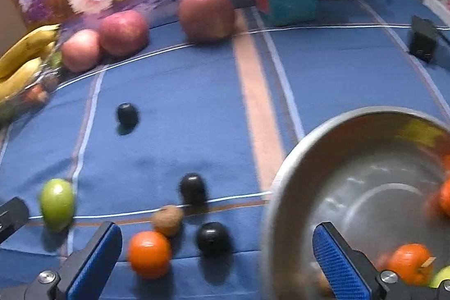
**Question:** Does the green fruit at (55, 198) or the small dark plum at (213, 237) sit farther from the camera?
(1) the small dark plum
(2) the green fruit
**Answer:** 2

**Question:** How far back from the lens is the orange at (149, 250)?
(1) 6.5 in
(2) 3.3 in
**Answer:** 1

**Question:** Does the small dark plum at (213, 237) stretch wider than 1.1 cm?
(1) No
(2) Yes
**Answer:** 2

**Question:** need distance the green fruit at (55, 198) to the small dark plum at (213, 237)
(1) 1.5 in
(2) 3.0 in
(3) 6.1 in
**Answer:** 3

